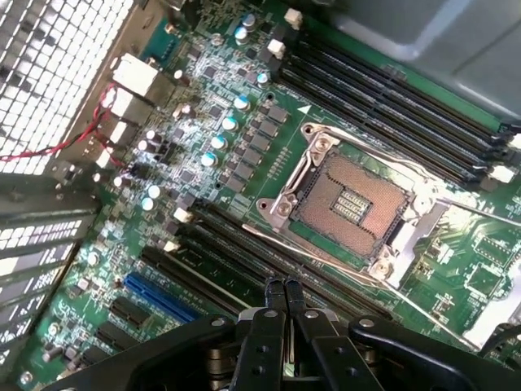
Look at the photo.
### How much is the width of the empty processor socket seen at (350, 199), in centimetres? Reply in plain English.
The empty processor socket seen at (350, 199) is roughly 5.9 cm across.

### please estimate depth for the empty processor socket seen at (350, 199)
Answer in centimetres. Reply in plain English.
Relative to the camera, the empty processor socket seen at (350, 199) sits at a depth of 20.0 cm.

